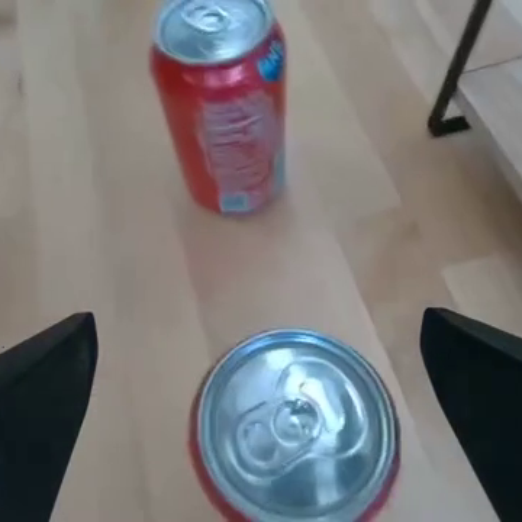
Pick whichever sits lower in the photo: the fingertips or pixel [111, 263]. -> The fingertips
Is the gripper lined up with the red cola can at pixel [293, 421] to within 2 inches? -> Yes
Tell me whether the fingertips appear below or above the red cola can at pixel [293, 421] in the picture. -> Above
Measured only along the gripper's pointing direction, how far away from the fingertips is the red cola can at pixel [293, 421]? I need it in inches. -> Roughly 0.4 inches
